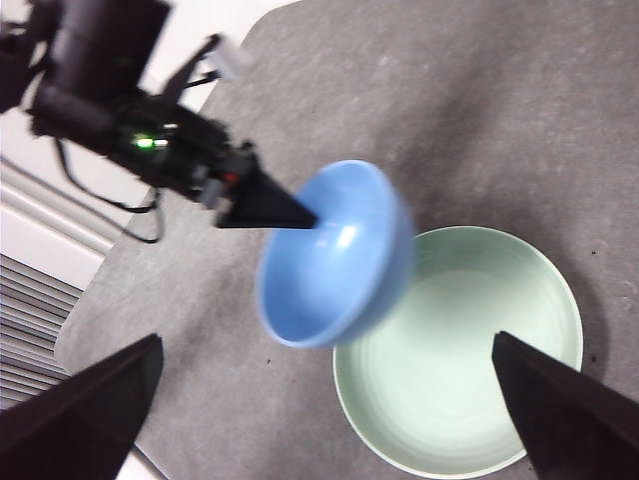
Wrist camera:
Getting the fingertips onto the green plate seen at 420,394 requires moving 0.074 m to the right, 0.175 m down and 0.188 m forward.
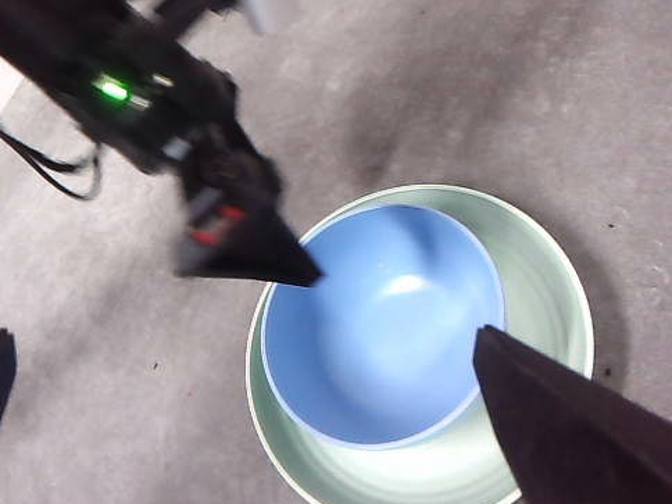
Getting the fingertips onto the green plate seen at 447,482 requires moving 0.105 m to the right, 0.184 m down and 0.146 m forward.
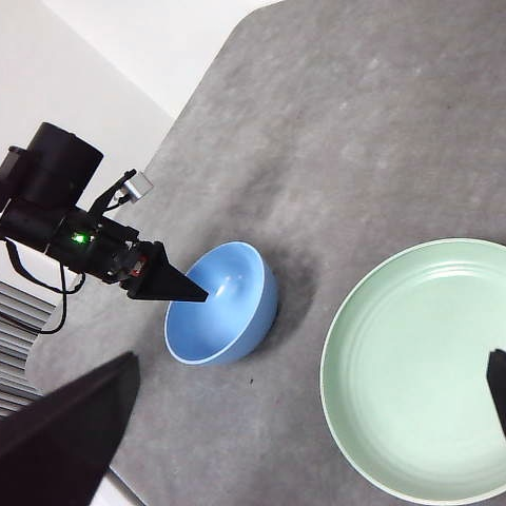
Getting the fingertips onto the green plate seen at 408,408 requires moving 0.073 m to the right, 0.173 m down and 0.193 m forward.
